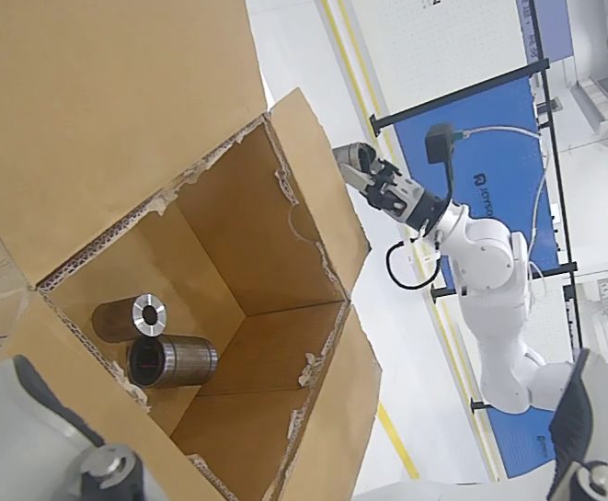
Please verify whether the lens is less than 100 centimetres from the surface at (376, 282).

No

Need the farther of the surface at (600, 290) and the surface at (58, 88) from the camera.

The surface at (600, 290)

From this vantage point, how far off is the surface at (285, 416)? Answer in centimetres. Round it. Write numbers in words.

Forty centimetres

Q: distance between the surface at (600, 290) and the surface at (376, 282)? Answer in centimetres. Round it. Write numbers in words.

Four hundred seventy-seven centimetres

